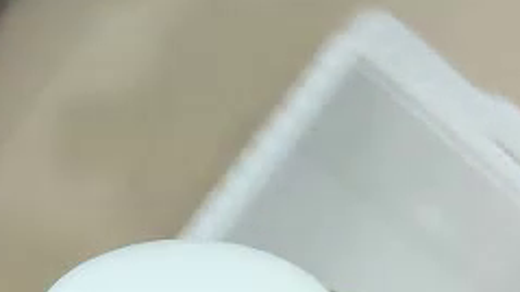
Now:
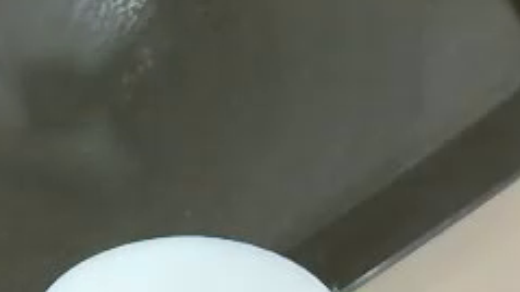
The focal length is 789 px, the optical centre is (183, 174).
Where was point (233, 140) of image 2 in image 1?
out of view
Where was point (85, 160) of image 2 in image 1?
out of view
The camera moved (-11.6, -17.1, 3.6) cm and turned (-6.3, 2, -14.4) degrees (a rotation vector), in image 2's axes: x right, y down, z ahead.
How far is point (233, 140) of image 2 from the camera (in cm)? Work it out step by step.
Same point in image 1: out of view, so can't triangulate
Estimated depth ≈ 29.6 cm
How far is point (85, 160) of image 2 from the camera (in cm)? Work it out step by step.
Same point in image 1: out of view, so can't triangulate
Estimated depth ≈ 29.9 cm
